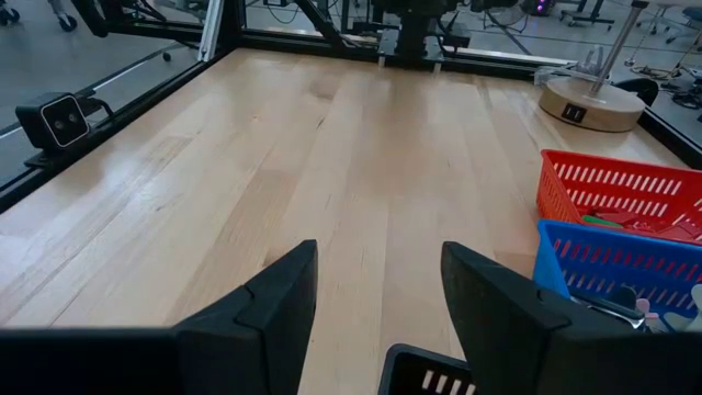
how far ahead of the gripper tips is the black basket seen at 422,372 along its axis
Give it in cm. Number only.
3.4
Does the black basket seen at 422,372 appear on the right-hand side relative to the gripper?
Yes.
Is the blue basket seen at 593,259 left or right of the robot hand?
right
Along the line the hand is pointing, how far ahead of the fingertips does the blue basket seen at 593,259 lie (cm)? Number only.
12.9
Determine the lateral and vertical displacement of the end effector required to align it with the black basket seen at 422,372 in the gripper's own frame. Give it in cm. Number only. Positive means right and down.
[2.5, 8.4]
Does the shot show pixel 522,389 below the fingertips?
Yes.
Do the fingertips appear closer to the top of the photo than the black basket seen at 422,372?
Yes.
